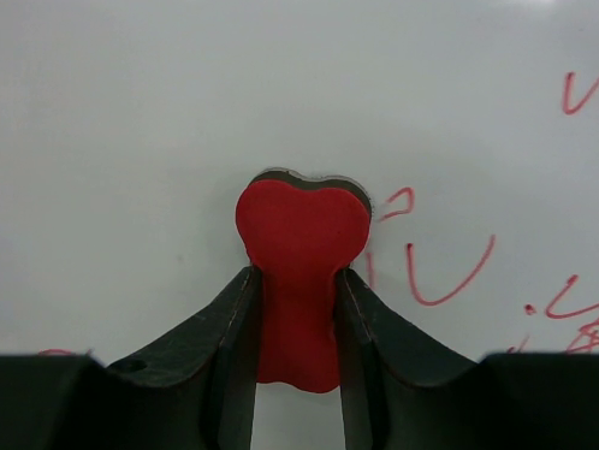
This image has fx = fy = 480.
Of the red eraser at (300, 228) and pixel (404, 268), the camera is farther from pixel (404, 268).
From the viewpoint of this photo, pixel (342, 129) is 14 cm away.
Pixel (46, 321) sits 16 cm from the camera.
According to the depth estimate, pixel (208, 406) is 7 cm from the camera.
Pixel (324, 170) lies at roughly 15 cm from the camera.
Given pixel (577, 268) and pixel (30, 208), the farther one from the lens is pixel (577, 268).
